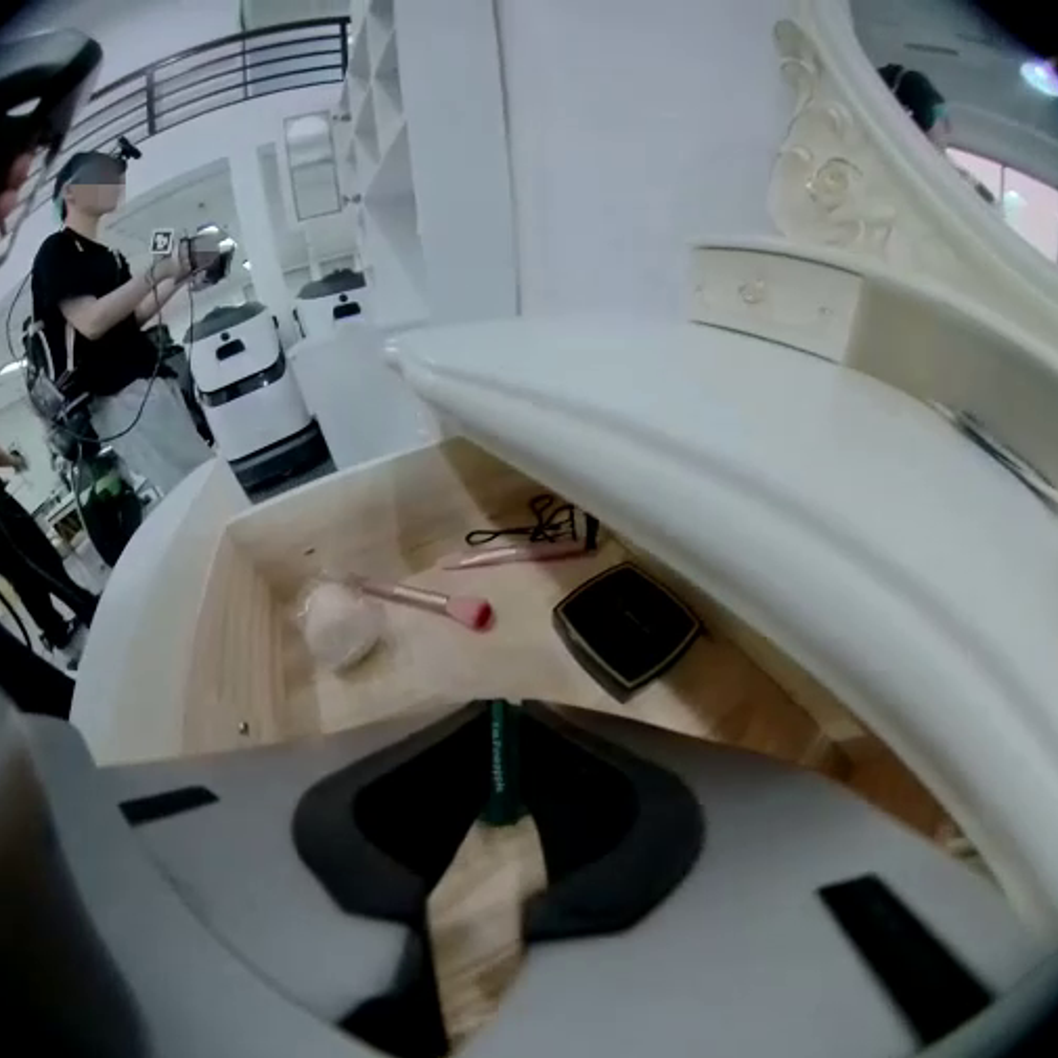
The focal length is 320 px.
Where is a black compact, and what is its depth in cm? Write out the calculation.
Pixel: (627, 623)
Edge pixels: (583, 585), (667, 669)
Apparent span = sqrt((667 - 583)^2 + (669 - 585)^2) = 119 px
Physical span ≈ 6.5 cm
Distance = focal length * physical span / apparent span = 320 * 6.5 / 119 = 17.5 cm
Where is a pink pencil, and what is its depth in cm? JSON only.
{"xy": [510, 549], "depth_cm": 22.0}
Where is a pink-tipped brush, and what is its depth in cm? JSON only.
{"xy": [426, 602], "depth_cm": 19.5}
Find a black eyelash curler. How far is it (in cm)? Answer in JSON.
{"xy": [543, 516], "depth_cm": 23.9}
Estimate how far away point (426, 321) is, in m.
0.688
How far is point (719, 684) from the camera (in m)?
0.144
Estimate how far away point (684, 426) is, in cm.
6.4
